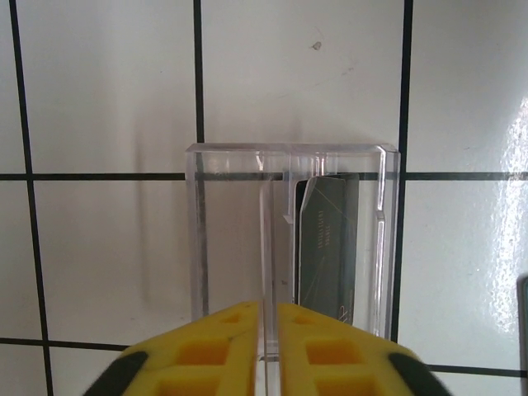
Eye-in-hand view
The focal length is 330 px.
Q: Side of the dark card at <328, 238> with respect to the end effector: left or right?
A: right
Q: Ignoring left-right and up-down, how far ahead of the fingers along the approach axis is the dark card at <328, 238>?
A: 4.2 centimeters
